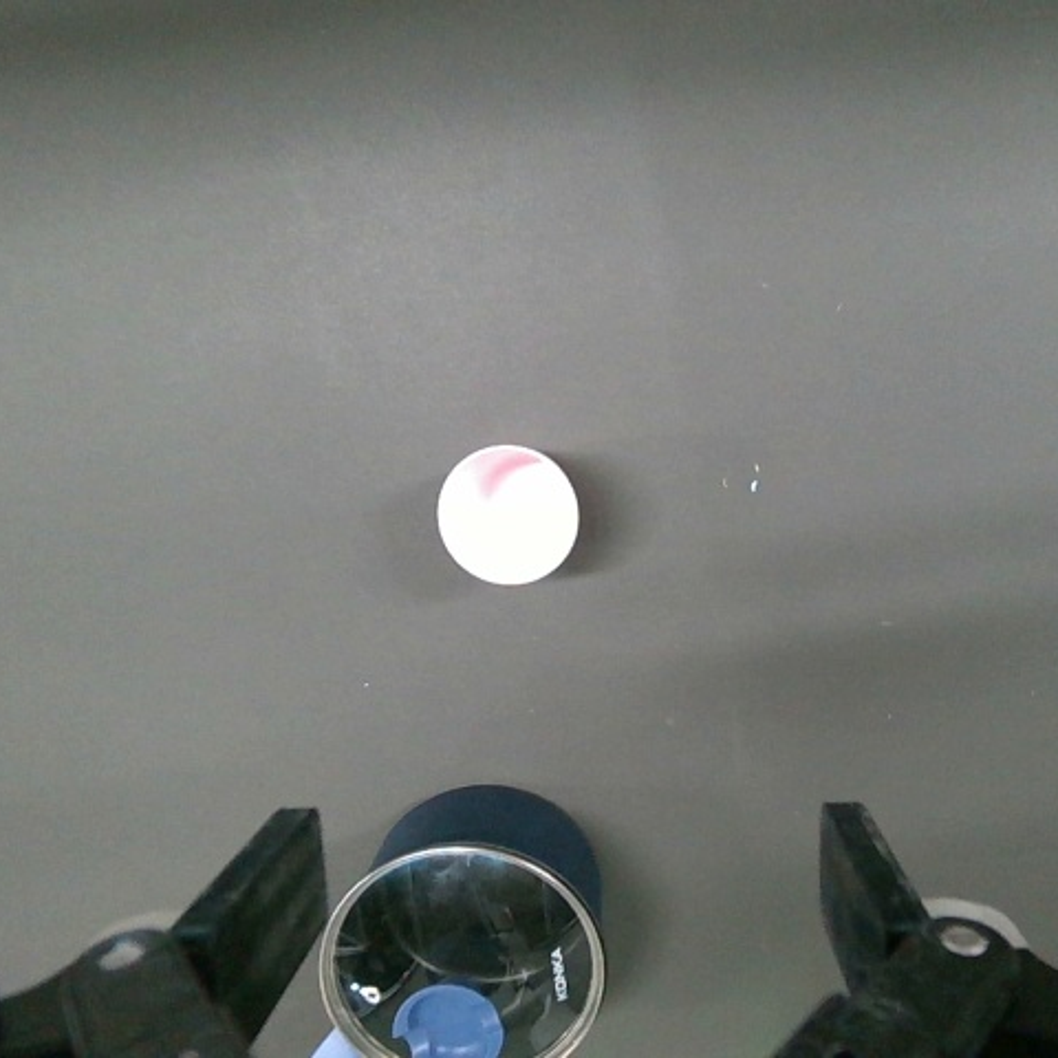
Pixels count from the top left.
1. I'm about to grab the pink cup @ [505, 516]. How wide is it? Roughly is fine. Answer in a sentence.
Width-wise, the pink cup @ [505, 516] comes in at 0.08 meters.
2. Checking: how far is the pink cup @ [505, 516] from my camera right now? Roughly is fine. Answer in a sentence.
Looking through the camera, the pink cup @ [505, 516] is about 0.47 meters away.
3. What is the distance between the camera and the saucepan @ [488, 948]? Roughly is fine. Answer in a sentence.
In camera coordinates, the saucepan @ [488, 948] has a depth of 0.53 meters.
